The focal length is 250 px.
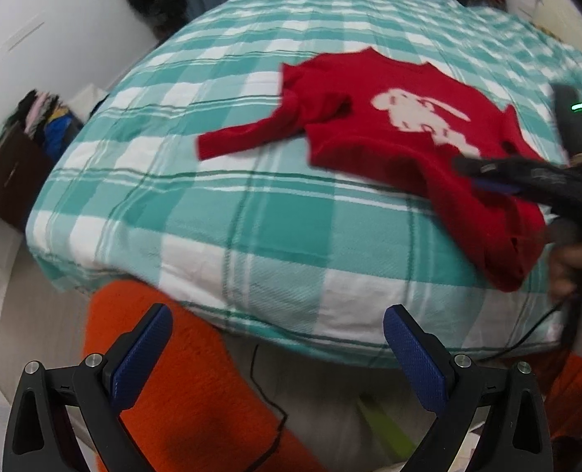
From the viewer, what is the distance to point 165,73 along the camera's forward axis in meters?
0.460

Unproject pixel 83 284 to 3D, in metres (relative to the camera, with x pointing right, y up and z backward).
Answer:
(-0.336, -0.080, -0.309)

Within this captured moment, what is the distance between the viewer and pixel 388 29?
500 mm

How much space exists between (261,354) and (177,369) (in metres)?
0.529

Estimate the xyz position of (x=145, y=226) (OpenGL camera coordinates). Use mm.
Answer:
(-168, 10, -261)

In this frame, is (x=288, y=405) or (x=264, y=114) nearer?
(x=264, y=114)

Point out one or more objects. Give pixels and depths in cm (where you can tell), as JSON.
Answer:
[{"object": "cable", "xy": [263, 393]}, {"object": "bed", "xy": [238, 216], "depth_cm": 25.7}]

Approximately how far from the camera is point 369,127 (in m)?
0.290

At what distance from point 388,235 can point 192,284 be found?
0.206 metres

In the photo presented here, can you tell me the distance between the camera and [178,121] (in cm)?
37.7

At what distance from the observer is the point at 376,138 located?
0.863 ft

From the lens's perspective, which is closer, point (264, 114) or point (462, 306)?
point (462, 306)

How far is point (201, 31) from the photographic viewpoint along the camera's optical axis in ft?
1.929

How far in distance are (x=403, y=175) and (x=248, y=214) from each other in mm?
168

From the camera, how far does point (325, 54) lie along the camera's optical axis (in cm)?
40.1

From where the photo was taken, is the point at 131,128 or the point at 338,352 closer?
the point at 338,352

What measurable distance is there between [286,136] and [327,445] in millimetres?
741

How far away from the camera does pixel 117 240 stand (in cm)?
25.2
